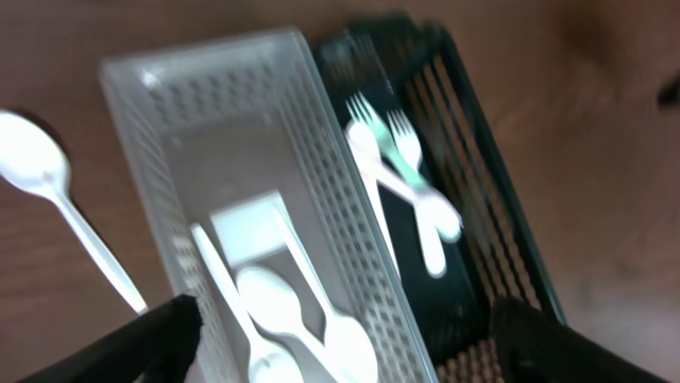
nearer of pixel (545, 313) and pixel (498, 104)	pixel (545, 313)
pixel (515, 94) distance to camera (millimeters)	409
which nearer pixel (649, 72) or pixel (436, 326)	pixel (436, 326)
farther from viewpoint pixel (37, 31) vs pixel (581, 248)	pixel (581, 248)
